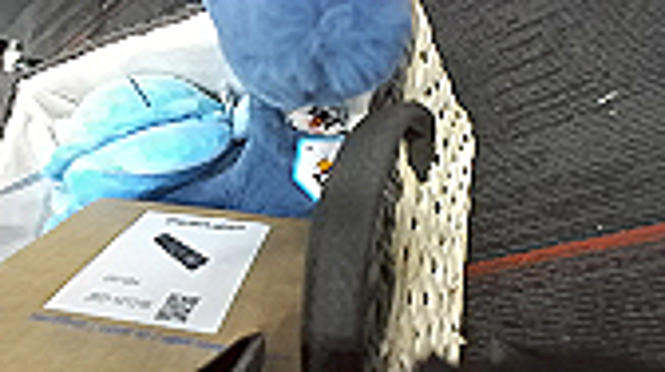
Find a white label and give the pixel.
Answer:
(164, 267)

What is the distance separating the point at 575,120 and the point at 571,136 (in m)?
0.012

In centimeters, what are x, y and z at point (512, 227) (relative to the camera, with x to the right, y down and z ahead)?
(13.5, 2.7, 24.5)

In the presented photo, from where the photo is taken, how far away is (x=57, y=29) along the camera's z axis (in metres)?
0.881

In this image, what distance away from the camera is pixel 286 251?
0.171 metres

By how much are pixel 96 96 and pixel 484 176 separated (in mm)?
285

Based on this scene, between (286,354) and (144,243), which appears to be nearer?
(286,354)

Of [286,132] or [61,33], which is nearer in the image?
[286,132]

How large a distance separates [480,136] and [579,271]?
11.5cm

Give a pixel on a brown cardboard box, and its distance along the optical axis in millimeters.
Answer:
[120,286], 155 millimeters

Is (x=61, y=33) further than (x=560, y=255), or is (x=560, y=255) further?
(x=61, y=33)

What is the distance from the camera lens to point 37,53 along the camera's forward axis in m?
0.904

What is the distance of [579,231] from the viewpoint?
0.225 metres

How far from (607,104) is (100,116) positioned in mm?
340

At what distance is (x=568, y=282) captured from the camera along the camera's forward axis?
22.1 cm

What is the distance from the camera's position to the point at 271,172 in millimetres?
186

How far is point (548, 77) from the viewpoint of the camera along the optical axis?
0.849ft

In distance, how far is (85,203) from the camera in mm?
237

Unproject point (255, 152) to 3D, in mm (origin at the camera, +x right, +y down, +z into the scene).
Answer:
(-37, -20, 189)
